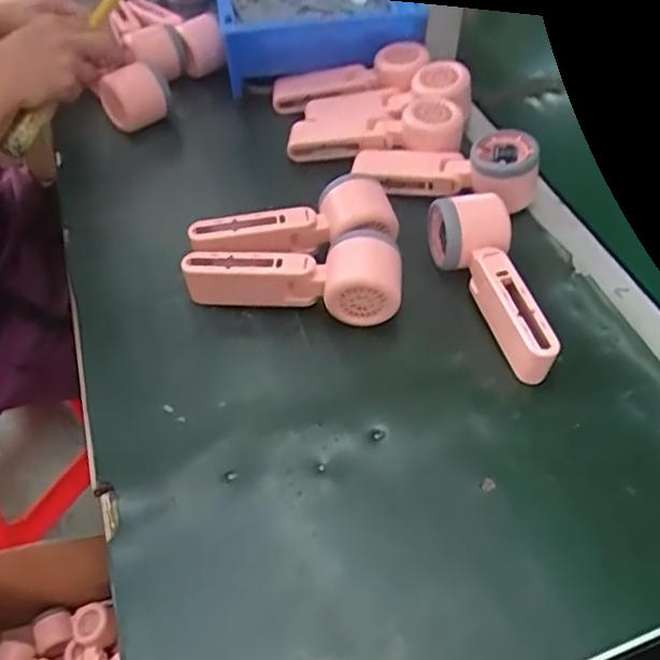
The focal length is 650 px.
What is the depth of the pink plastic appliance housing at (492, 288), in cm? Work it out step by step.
Opposite edges: (454, 195), (530, 385)
Real span ~ 15.8 cm
Span in the image = sqrt((530 - 454)**2 + (385 - 195)**2) = 205 px
Depth = focal length * real span / span in the image = 650 * 15.8 / 205 = 50.1 cm
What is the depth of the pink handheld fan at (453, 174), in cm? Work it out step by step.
Opposite edges: (355, 157), (536, 187)
Real span ~ 16.6 cm
Span in the image = sqrt((536 - 355)**2 + (187 - 157)**2) = 183 px
Depth = focal length * real span / span in the image = 650 * 16.6 / 183 = 59.0 cm
